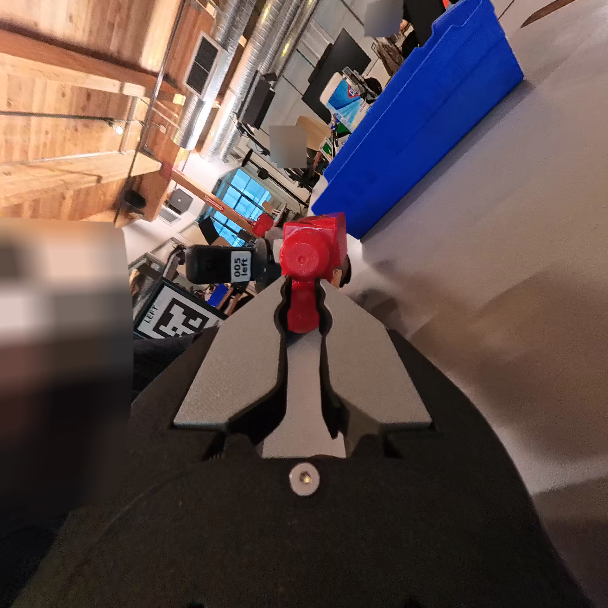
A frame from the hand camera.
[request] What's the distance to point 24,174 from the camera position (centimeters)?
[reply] approx. 279.6 centimeters
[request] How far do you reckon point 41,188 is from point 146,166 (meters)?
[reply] approx. 1.855 meters
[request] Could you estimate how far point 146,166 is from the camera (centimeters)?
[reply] approx. 435.6 centimeters
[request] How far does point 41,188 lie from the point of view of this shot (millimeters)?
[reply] approx. 2850 millimeters
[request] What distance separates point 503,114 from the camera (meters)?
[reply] approx. 0.284 meters
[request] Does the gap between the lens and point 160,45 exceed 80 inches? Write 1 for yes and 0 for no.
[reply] 1
